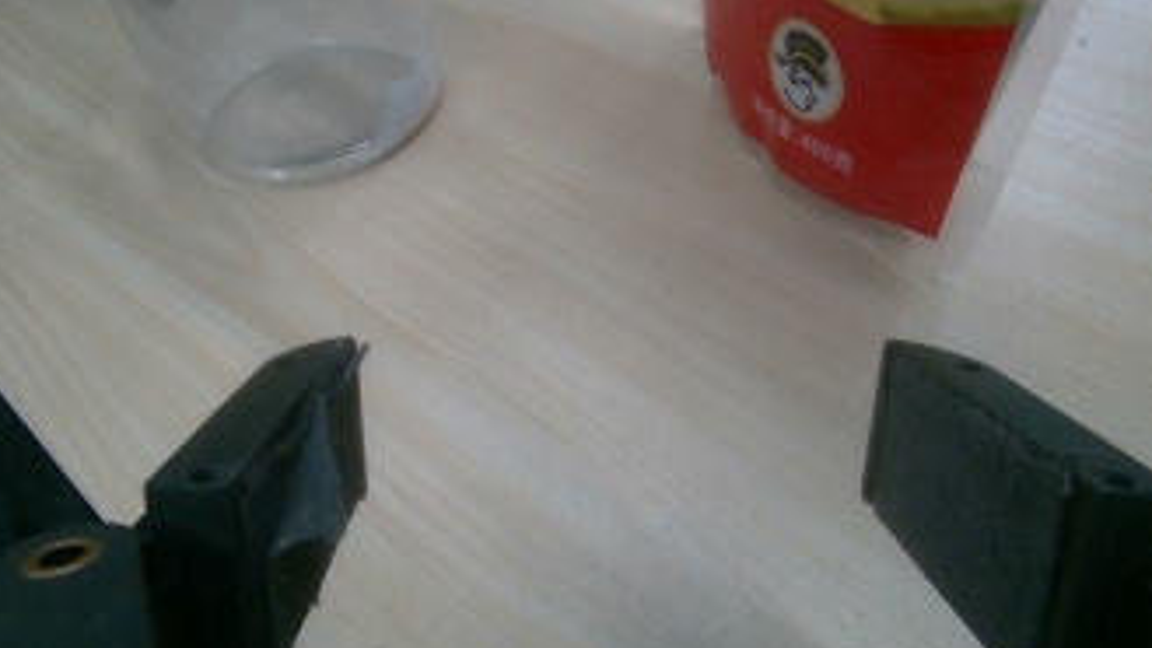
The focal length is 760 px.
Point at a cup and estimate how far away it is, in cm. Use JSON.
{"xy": [292, 33], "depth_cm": 18.6}
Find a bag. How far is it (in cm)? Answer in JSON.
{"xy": [873, 71], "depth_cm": 14.9}
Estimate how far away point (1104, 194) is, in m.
0.187
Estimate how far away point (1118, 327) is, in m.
0.163
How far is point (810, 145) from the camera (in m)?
0.176
